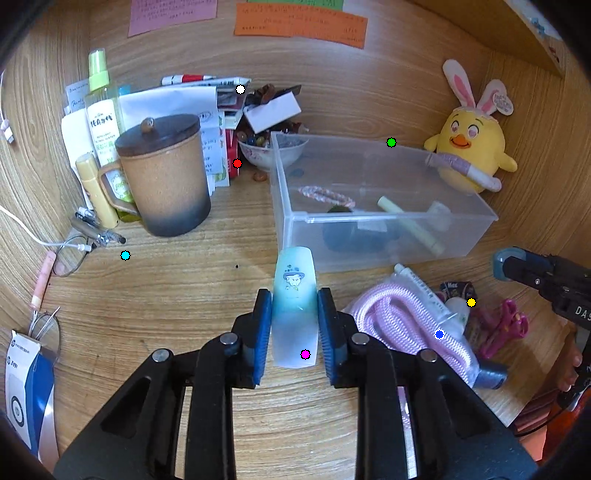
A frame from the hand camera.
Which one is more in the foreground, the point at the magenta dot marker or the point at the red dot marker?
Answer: point at the magenta dot marker
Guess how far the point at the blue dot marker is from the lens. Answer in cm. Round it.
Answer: 13
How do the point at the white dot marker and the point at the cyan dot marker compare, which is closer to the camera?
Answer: point at the cyan dot marker
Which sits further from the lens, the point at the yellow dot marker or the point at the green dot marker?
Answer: point at the green dot marker
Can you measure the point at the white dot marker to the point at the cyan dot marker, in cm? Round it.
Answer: 24
